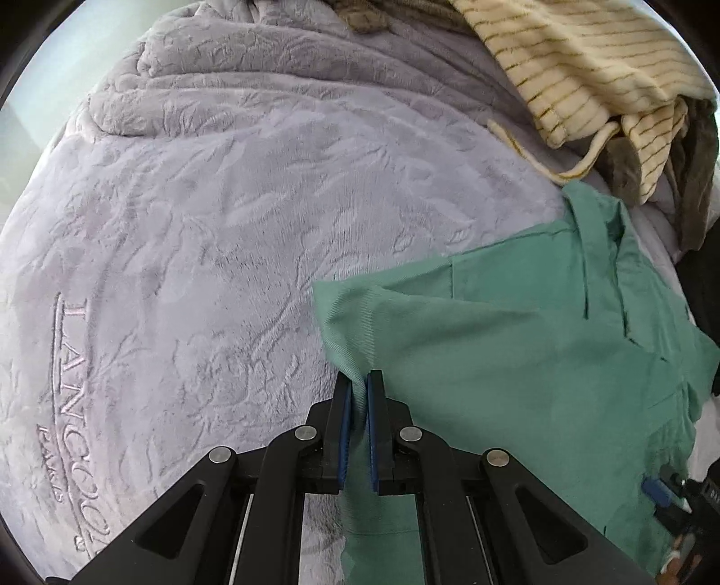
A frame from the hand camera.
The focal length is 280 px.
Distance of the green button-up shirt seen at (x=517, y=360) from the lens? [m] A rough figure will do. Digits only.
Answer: 0.14
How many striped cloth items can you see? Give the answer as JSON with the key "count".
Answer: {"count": 1}
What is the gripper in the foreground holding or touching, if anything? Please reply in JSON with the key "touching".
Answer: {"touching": "green cloth garment"}
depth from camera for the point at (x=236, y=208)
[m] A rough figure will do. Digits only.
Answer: 0.15
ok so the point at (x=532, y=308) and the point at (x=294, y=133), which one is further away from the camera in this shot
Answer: point at (x=294, y=133)
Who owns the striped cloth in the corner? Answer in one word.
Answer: Unknown
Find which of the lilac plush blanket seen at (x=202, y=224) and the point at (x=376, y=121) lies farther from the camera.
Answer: point at (x=376, y=121)
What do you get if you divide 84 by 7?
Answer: It's 12
